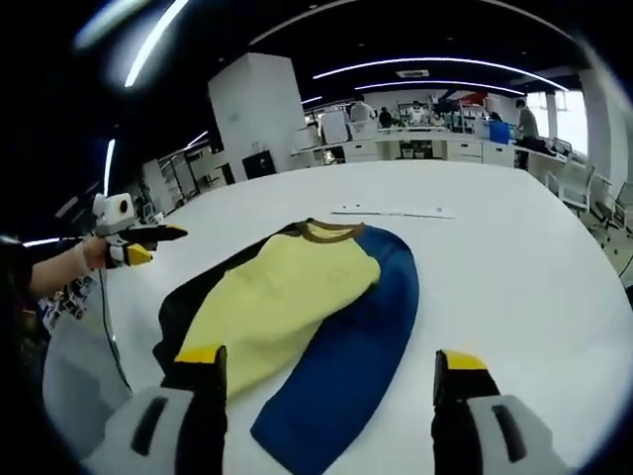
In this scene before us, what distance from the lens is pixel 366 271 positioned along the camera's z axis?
0.281 m

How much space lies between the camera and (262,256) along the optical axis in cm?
36.3

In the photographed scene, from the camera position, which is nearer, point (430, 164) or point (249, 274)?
point (249, 274)

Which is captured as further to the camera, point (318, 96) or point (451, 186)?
point (318, 96)

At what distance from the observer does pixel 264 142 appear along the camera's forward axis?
2.433 m

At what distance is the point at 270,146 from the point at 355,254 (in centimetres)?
266.6

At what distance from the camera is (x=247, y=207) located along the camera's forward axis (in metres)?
0.751

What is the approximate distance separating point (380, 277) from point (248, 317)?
177 mm

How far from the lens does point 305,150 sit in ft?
7.790

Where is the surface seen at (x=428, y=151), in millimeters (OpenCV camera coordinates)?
(2191, -2187, 3782)

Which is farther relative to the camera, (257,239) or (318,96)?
(318,96)

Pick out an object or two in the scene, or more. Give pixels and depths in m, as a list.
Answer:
- yellow garment (277, 302): 0.277 m
- white strip (394, 213): 0.443 m
- blue oval template (346, 336): 0.205 m

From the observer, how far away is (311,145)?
235.4 centimetres

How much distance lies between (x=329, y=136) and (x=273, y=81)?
136.7cm

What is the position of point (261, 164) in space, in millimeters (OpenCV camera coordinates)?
(-862, -1134, 2434)

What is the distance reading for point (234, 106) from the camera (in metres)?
2.226

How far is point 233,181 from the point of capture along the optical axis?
3.086 meters

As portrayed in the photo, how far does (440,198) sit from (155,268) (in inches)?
34.30
